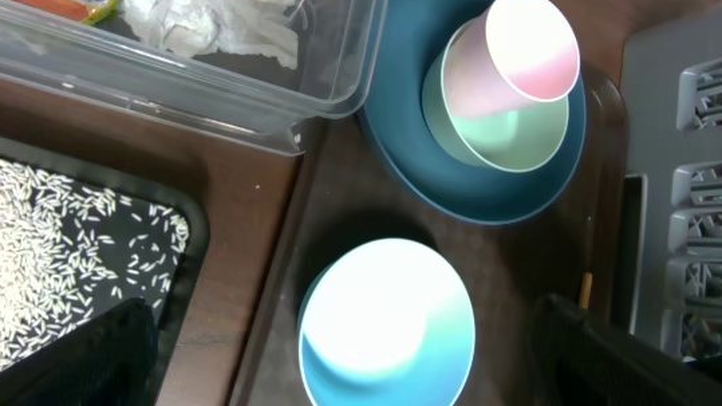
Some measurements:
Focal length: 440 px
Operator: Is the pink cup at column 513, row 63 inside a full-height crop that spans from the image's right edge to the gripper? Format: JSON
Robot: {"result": "yes"}
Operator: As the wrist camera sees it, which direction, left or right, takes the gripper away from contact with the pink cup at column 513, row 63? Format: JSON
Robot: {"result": "left"}
